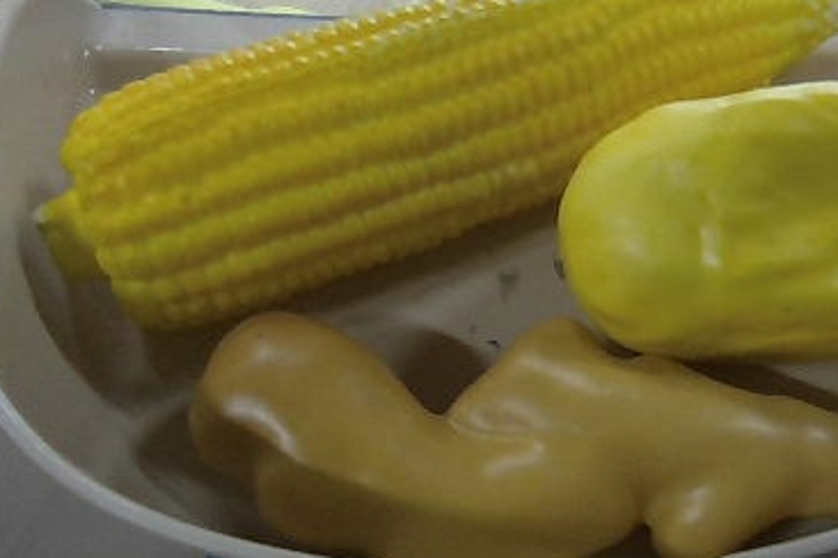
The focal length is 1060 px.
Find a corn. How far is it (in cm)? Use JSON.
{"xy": [246, 177], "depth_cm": 19.8}
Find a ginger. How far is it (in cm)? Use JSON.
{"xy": [573, 447], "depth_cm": 18.2}
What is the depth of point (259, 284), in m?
0.205
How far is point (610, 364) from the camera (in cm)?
18.8
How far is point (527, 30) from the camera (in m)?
0.208
